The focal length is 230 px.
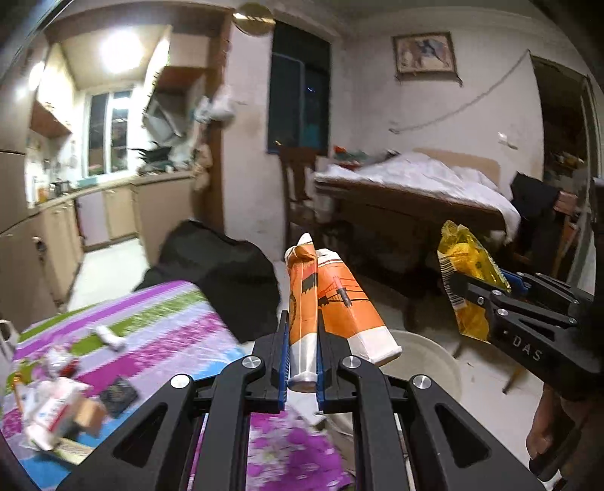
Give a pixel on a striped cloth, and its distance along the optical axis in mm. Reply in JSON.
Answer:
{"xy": [158, 332], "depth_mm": 380}

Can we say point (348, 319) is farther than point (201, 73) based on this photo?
No

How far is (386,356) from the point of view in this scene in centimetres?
10.5

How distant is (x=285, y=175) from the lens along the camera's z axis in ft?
5.626

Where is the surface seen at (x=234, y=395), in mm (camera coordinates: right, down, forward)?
(-20, 42, 60)

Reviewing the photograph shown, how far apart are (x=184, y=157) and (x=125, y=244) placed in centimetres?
145.1

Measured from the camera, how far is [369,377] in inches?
2.72

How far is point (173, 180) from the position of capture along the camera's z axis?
1.432 metres

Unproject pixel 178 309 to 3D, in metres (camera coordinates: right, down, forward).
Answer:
(-0.271, 0.116, 0.456)

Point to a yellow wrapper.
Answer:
[468,272]

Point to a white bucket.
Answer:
[434, 363]

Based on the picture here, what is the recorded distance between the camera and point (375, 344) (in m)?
0.109

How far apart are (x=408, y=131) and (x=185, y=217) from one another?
1935 mm

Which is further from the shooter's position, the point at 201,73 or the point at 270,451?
the point at 201,73

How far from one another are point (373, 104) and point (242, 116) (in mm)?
1243

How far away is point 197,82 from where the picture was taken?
1.436m

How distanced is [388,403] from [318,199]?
1.200m

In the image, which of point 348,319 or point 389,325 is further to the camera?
point 389,325

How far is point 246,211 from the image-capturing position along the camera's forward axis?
1.626 meters

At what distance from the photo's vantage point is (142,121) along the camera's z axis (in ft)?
7.615
